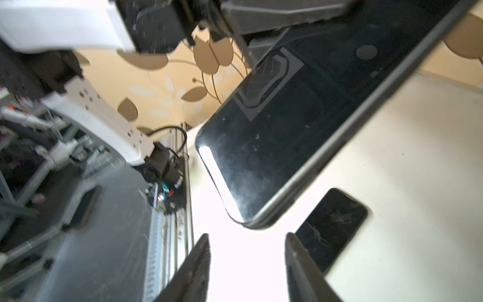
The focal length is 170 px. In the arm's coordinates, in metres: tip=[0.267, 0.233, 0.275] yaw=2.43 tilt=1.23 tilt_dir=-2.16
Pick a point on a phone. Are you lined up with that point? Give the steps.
Phone: pixel (334, 66)
Going straight down, the gripper lands at: (245, 243)
Gap right in the image ≈ 0.063 m
Gap up in the image ≈ 0.056 m
Image right, in the arm's axes = (cos(yaw), sin(yaw)) = (cos(2.43), sin(2.43)) = (-0.757, 0.653)
Image up, in the arm's axes = (-sin(yaw), cos(yaw)) = (-0.653, -0.757)
Move = gap right × image right + gap up × image up = 0.063 × (-0.757, 0.653) + 0.056 × (-0.653, -0.757) = (-0.084, -0.001) m
New position = tip + move = (0.267, 0.233) + (-0.084, -0.001) = (0.183, 0.232) m
Distance to move = √((-0.084)² + (-0.001)²) = 0.084 m
Lined up (within 0.02 m)? 0.084 ≥ 0.02, so no
